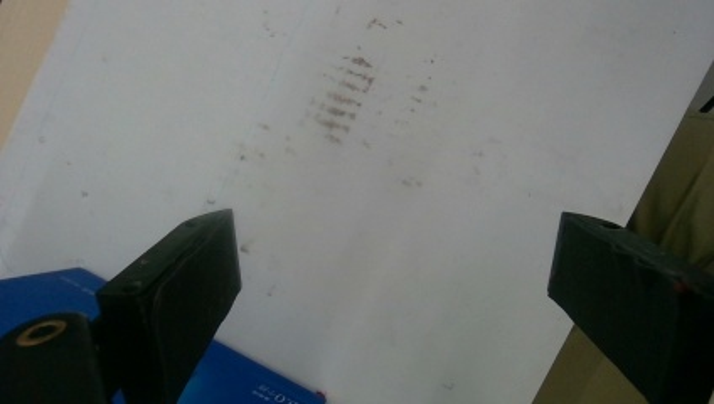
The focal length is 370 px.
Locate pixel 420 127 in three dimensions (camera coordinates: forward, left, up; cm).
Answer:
(29.2, -5.0, 6.0)

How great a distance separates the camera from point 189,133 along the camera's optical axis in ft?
1.029

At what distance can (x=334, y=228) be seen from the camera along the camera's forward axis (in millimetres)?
299

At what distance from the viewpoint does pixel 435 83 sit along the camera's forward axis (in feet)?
0.955

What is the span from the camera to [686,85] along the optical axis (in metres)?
0.272

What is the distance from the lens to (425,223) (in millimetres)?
291

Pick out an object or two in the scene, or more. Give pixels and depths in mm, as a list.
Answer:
- blue box [253, 382]: 280 mm

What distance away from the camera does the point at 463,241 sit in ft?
0.942

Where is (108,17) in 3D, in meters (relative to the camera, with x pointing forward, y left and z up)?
(0.322, 0.221, 0.164)

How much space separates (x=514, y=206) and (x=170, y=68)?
0.310 meters

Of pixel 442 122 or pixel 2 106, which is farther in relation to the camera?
pixel 2 106

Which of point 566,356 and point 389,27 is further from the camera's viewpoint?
point 566,356

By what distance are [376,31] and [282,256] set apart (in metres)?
0.200

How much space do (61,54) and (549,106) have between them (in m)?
0.422

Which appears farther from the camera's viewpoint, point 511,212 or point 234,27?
point 234,27

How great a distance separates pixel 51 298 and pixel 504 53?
15.34 inches

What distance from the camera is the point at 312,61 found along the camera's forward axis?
30.2 centimetres

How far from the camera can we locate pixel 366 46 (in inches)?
11.71
